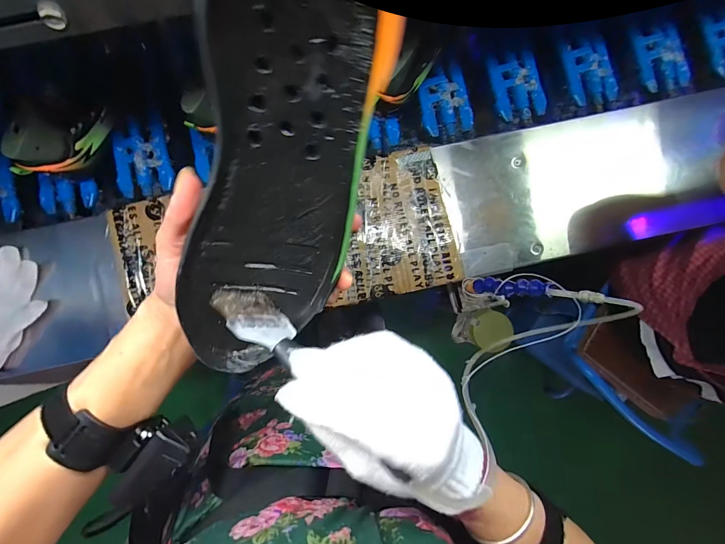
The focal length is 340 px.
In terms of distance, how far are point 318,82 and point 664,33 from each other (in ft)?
2.786

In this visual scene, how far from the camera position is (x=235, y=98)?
0.552 ft

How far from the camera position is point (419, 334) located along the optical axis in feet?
4.327

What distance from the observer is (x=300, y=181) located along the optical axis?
205mm

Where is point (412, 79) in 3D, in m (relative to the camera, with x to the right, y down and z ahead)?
(0.081, -0.314, 0.554)

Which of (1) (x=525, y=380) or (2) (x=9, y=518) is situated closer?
(2) (x=9, y=518)

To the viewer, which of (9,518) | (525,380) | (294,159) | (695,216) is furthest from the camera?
(525,380)

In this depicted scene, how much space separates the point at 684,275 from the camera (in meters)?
0.669

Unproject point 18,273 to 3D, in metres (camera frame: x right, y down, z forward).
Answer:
(-0.566, 0.003, 0.559)

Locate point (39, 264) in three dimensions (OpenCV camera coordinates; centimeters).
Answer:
(-55.0, -1.3, 57.9)

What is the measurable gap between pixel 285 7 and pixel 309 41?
0.053ft

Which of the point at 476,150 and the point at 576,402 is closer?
the point at 476,150

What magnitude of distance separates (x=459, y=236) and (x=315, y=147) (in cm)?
45.4

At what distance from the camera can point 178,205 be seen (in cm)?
19.4

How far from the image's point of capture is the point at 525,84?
25.20 inches

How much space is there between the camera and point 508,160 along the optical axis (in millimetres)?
602

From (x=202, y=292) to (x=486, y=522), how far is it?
0.846 ft

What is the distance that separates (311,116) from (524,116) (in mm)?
596

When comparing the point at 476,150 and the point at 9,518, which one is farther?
the point at 476,150

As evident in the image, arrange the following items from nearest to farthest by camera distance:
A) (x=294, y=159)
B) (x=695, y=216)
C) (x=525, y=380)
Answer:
(x=294, y=159) → (x=695, y=216) → (x=525, y=380)

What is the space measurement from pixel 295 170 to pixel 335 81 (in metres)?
0.052

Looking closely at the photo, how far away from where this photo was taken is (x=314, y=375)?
20.9 cm

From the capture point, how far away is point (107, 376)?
0.245 metres
